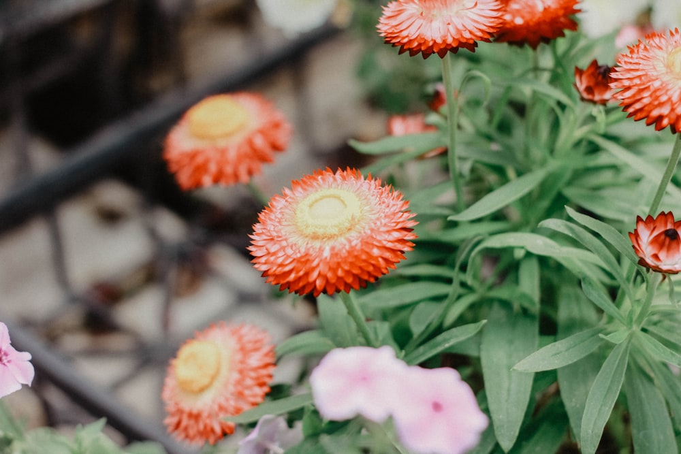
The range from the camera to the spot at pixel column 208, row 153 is 48.4 cm.
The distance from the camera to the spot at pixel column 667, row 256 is 30.6 cm.
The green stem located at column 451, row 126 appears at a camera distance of 37.1 cm.
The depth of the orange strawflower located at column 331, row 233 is 32.0 cm.
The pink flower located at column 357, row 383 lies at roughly 27.4 cm from the camera.
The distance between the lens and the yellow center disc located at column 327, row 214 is 32.4 cm.
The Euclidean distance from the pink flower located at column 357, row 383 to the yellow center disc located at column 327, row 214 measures 6.7 cm.
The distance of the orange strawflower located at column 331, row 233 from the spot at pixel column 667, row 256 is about 9.7 cm.
